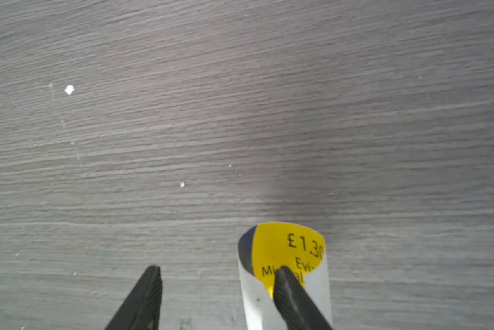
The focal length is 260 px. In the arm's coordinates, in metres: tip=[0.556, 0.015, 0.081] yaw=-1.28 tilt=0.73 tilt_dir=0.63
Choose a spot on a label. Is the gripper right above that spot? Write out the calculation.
Label: at (286, 257)
Spot straight below the gripper: (252, 245)
Error right in the image ≈ 0.022 m
Error up in the image ≈ 0.007 m (as if seen from straight overhead; perspective puts the point's pixel below the landing spot)
Image right, in the arm's axes = (cos(yaw), sin(yaw)) = (cos(-1.28), sin(-1.28)) = (0.287, -0.958)
Image up, in the arm's axes = (-sin(yaw), cos(yaw)) = (0.958, 0.287)
Move = error right × image right + error up × image up = 0.022 × (0.287, -0.958) + 0.007 × (0.958, 0.287) = (0.013, -0.019) m
New position = tip + move = (0.556, 0.015) + (0.013, -0.019) = (0.569, -0.004) m
Length of the move = √(0.013² + (-0.019)²) = 0.023 m
Lined up (within 0.02 m)? 0.023 ≥ 0.02, so no
